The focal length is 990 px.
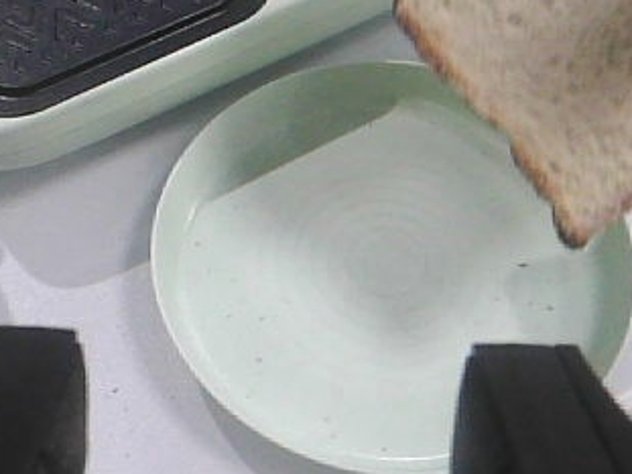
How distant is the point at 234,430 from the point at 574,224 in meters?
0.146

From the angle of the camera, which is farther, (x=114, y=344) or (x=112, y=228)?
(x=112, y=228)

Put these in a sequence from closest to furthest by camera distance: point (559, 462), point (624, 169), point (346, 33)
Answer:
point (559, 462)
point (624, 169)
point (346, 33)

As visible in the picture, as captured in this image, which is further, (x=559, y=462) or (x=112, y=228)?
(x=112, y=228)

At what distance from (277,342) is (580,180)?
13.6cm

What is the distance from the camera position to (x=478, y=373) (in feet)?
0.356

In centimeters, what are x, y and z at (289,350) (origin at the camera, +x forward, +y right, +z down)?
(37.8, -1.0, 4.3)

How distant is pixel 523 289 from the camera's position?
39.6cm

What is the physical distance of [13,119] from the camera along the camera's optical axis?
14.35 inches

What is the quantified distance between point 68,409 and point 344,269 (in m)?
0.296

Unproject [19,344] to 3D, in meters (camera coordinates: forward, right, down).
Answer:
(0.110, -0.033, 0.012)

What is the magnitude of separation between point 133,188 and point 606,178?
0.207 m

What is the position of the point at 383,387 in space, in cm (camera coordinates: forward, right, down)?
(37.2, 2.4, 5.5)

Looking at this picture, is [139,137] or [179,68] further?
[139,137]

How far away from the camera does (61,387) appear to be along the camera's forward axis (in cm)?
10.3

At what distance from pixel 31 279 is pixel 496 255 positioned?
0.187 metres

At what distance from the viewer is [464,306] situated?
39.1 cm

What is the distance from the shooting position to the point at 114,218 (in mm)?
415

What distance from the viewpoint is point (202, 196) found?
41.1 cm

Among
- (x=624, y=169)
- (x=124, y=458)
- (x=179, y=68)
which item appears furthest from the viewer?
(x=179, y=68)

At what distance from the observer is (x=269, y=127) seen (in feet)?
1.402

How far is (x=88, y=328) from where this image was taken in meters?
0.388

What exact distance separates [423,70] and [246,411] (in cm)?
17.0
